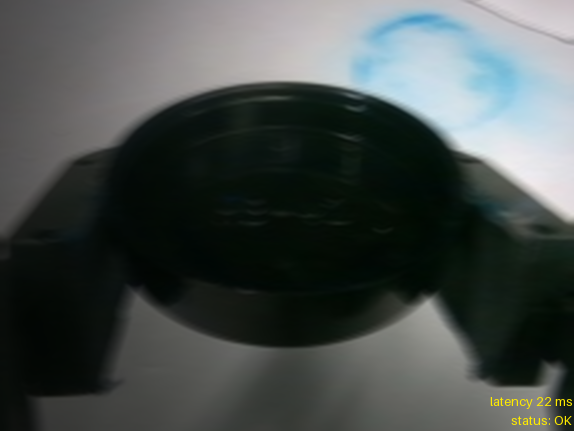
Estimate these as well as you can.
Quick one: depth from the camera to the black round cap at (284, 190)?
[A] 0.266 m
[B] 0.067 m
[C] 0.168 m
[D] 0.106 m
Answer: D
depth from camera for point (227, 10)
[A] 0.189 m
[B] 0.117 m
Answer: A
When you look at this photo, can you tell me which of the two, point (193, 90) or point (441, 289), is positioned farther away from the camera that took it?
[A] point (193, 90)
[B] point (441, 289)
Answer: A
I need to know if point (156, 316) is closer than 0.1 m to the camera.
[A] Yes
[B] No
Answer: B
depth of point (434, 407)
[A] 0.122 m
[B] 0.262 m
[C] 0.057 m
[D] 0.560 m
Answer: A
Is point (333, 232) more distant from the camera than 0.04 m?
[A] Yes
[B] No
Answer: A
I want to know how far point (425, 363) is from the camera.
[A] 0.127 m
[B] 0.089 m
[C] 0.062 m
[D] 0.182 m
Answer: A
